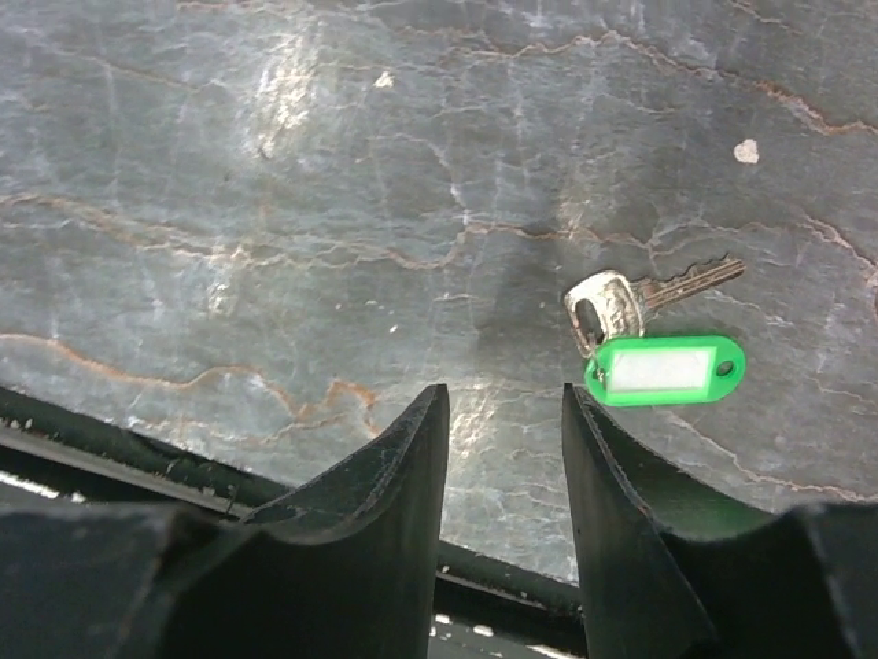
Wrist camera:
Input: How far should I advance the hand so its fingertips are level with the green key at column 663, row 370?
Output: Around 2.1 cm forward.
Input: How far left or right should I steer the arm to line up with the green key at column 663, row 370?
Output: About 4.7 cm right.
